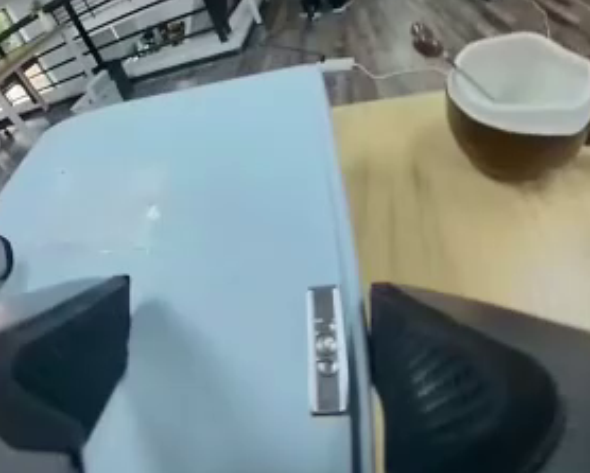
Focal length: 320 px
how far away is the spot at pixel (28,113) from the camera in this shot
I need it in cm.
It's 293.7 cm away.
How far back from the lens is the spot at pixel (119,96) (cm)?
Maybe 220.0 cm.
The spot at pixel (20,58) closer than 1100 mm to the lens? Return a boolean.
False
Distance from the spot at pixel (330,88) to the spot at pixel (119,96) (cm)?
Estimated: 178.9 cm.
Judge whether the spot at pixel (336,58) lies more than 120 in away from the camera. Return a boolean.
False
